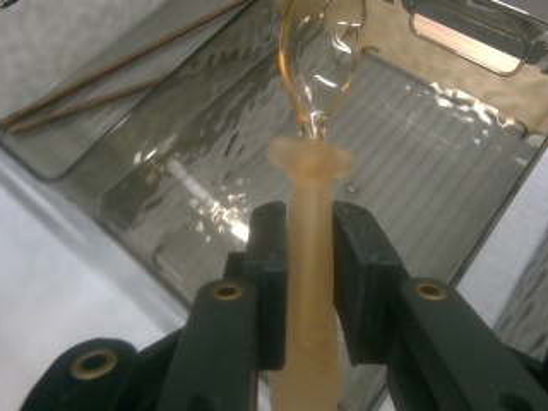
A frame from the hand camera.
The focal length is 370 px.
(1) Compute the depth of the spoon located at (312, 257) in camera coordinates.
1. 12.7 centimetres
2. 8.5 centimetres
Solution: 2
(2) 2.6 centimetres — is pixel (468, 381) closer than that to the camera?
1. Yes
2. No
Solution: 2
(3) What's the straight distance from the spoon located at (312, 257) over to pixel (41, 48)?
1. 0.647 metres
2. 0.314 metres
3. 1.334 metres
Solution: 2
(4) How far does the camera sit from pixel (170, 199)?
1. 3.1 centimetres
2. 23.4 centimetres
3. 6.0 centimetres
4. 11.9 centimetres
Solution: 2
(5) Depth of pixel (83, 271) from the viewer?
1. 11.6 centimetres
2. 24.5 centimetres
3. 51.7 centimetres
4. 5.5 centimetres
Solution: 2
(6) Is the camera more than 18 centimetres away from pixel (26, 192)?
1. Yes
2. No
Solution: 1
